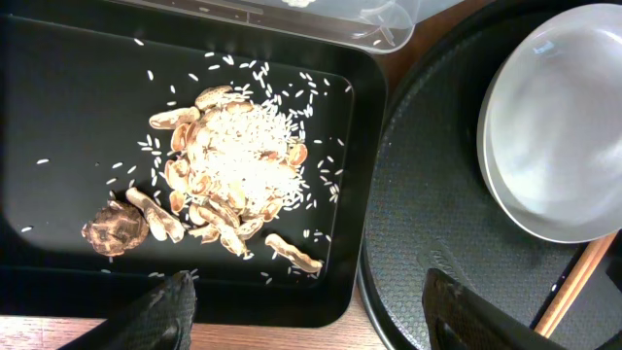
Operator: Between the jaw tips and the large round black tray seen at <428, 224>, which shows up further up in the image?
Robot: The large round black tray seen at <428, 224>
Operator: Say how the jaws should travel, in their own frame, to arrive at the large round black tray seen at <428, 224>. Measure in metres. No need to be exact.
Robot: right 0.10; down 0.08; forward 0.15
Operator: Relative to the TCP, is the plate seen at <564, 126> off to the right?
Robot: Yes
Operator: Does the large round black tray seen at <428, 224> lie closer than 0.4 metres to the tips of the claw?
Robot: Yes
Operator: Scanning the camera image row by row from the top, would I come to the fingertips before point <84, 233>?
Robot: No
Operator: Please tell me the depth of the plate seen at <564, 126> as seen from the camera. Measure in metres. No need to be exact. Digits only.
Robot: 0.27
